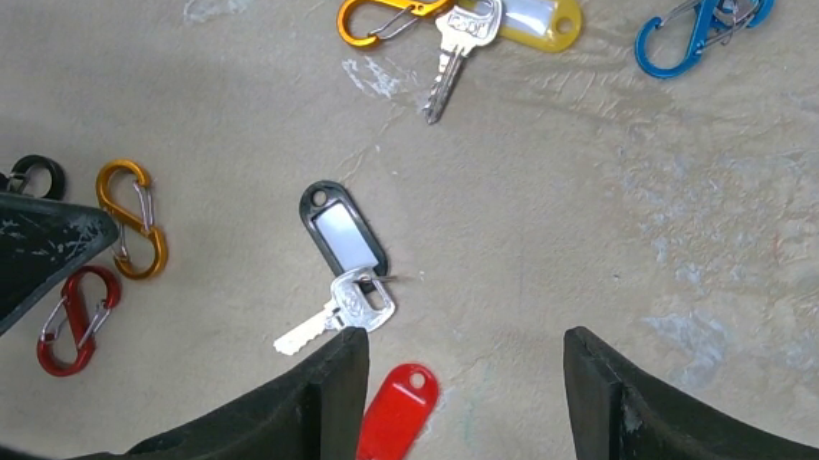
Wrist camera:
To slide the red tagged key near [397, 414] away from the red S-clip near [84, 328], which way should I push it, left or right, from the camera's view?
A: right B: left
A: right
Should a hand pushing the red S-clip toward the gripper rest on its left side, camera's view?
A: yes B: no
A: yes
If a scanner swept across the photo starting from its right edge, which would it reach first, the orange clip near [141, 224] or the red tagged key near [397, 414]?
A: the orange clip B: the red tagged key
B: the red tagged key
Which side edge, left or right, could the orange clip reach with the shorter sideways trip?
A: right B: left
B: left
After applying np.flipud to the image, which would appear higher, the orange clip or the red S-clip?
A: the red S-clip B: the orange clip
A: the red S-clip
